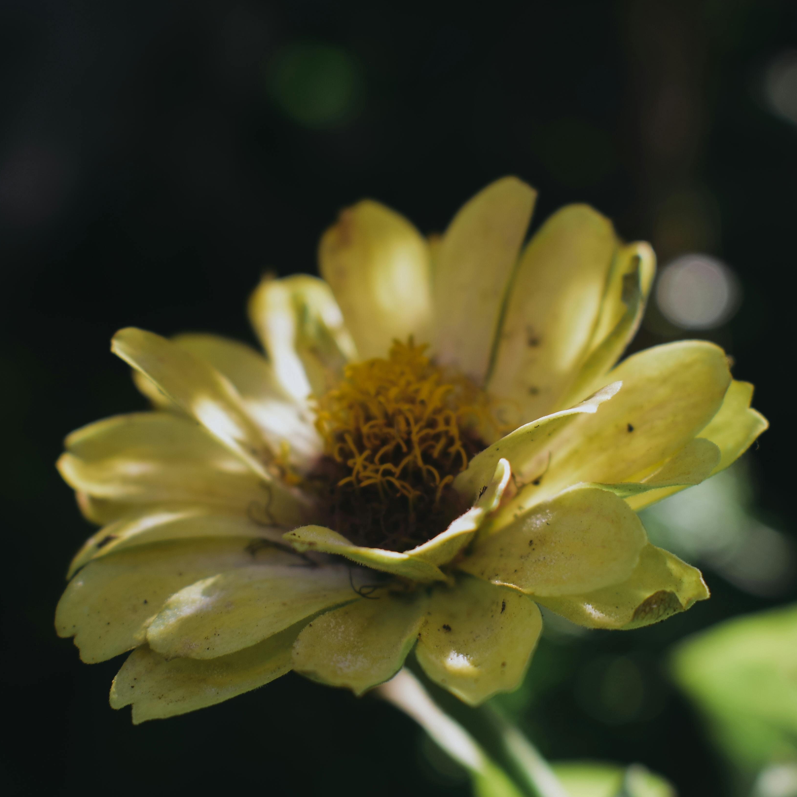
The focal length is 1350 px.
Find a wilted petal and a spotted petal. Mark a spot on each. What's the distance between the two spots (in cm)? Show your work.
Wilted petal: pixel (169, 466), depth ≈ 11.7 cm
Spotted petal: pixel (550, 312), depth ≈ 12.1 cm
Gap in the image plane ≈ 3.6 cm
Depth gap = 12.1 - 11.7 = 0.4 cm
Distance = √(gap in the image plane² + depth gap²) = √(3.6² + 0.4²) = 3.6 cm
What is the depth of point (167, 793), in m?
0.160
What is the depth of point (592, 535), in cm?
9.7
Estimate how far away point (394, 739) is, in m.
0.164
